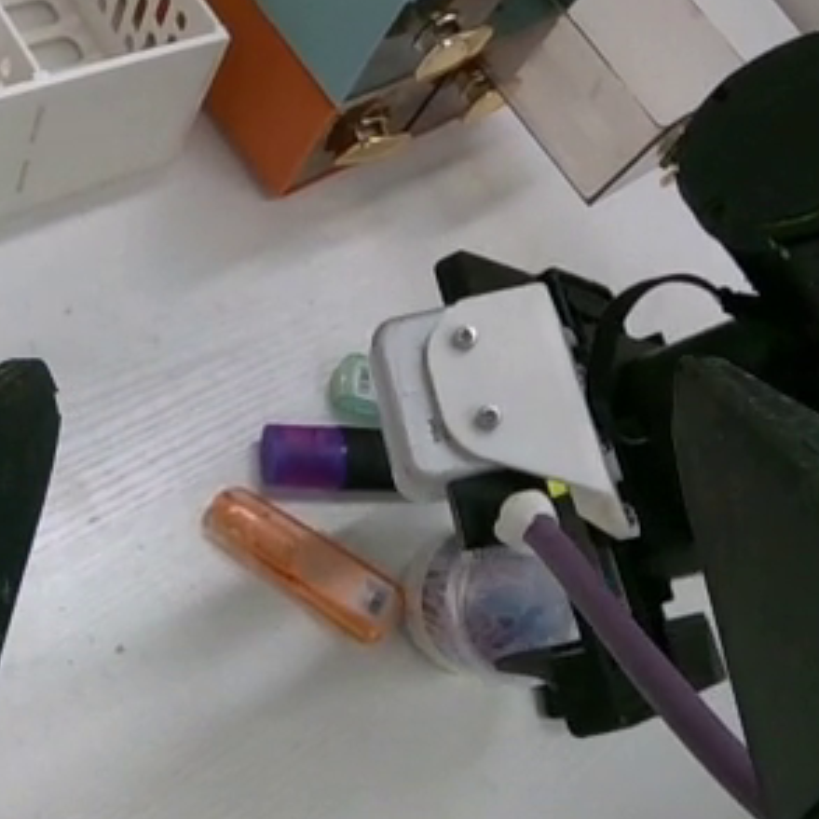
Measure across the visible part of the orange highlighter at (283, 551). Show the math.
True size ≈ 8.7 cm
Edges: (210, 505), (396, 623)
Size in the image = √((396 - 210)² + (623 - 505)²) = 220 px
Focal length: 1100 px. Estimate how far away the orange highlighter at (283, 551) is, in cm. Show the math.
Depth = focal length × true size / size in the image = 1100 × 8.7 / 220 = 43.5 cm
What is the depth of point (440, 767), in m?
0.420
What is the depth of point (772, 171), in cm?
23.7
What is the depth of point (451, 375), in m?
0.252
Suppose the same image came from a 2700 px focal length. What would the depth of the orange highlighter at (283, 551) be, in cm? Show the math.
Depth = focal length × true size / size in the image = 2700 × 8.7 / 220 = 106.8 cm
